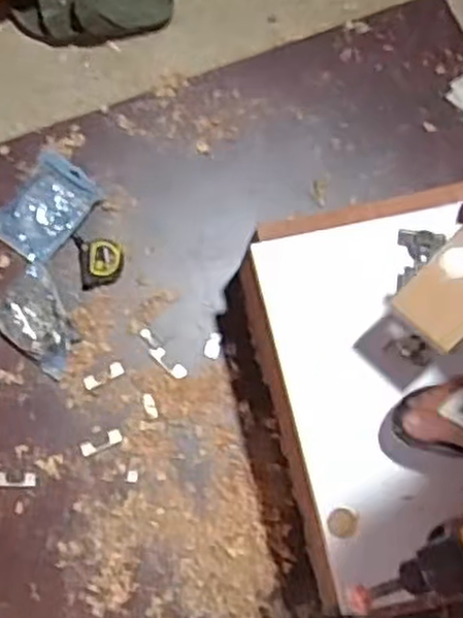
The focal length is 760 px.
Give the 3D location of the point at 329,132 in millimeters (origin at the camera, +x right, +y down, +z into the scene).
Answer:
(165, -305, 1330)

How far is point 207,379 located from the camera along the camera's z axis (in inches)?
48.13

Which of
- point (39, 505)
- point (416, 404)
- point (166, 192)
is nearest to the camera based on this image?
point (416, 404)

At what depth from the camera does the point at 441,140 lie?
1.330 meters

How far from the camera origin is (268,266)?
1.038 meters

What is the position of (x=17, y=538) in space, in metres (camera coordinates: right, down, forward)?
(-0.326, 0.346, 1.142)

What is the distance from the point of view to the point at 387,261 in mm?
1044

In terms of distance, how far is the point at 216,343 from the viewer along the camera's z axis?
1.231m

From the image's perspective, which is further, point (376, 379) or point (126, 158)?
point (126, 158)

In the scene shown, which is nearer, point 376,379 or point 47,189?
point 376,379

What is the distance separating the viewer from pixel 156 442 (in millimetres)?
1193

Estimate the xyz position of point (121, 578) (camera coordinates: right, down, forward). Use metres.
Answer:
(-0.167, 0.399, 1.147)

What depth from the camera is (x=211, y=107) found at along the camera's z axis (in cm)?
131.7

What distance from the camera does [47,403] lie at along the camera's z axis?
3.892ft

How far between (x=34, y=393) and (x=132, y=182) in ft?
1.279

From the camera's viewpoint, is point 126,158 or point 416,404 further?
point 126,158

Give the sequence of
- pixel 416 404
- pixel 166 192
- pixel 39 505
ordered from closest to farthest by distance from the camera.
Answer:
pixel 416 404, pixel 39 505, pixel 166 192

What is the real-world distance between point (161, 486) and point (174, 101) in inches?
25.52

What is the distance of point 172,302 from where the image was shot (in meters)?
1.241

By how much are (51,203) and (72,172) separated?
3.12 inches

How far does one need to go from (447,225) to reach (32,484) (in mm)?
708

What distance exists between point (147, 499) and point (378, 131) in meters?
0.722

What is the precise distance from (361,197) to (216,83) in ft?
1.056
